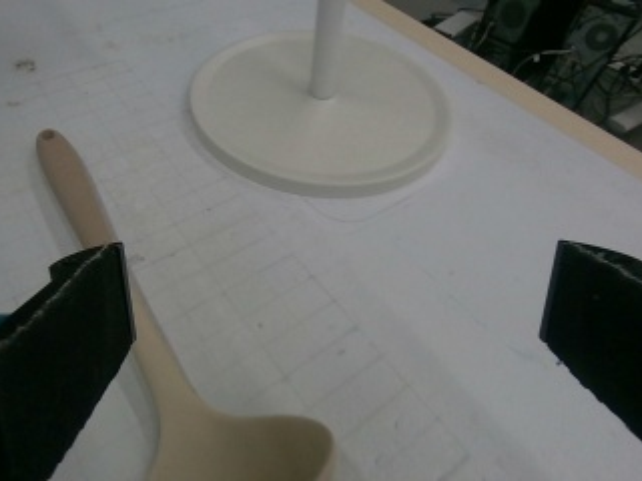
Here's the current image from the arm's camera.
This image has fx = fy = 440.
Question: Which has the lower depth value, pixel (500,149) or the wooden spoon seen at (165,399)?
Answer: The wooden spoon seen at (165,399) sits closer.

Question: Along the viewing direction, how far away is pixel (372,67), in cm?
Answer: I'd estimate 38.4cm.

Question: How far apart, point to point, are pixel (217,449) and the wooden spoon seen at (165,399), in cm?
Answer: About 3.6cm, straight-line.

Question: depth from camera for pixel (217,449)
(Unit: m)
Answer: Approximately 0.182m.

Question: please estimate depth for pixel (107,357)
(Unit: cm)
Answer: About 7.6cm from the camera.

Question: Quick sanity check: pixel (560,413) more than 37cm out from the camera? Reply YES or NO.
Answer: NO

